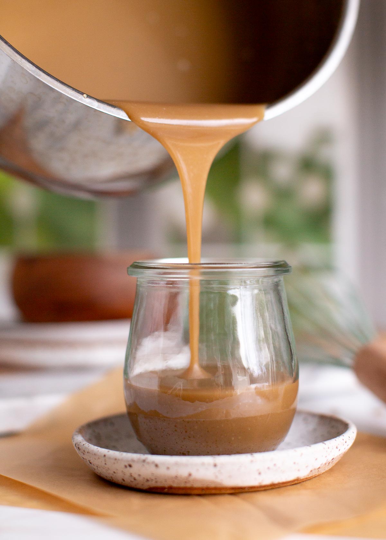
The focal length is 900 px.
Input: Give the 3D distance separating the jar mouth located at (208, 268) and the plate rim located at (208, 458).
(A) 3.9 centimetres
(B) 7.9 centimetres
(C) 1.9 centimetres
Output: B
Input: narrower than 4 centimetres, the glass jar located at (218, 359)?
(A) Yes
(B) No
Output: B
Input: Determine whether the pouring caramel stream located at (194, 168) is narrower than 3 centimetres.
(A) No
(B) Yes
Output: A
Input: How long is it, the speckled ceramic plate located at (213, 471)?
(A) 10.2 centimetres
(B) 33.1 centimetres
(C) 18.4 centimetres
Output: A
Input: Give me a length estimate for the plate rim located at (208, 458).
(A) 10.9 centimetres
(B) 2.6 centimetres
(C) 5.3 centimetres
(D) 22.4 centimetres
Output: A
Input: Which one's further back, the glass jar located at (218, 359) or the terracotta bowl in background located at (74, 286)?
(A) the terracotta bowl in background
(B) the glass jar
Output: A
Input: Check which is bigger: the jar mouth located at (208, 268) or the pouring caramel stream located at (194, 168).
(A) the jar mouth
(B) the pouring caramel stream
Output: B
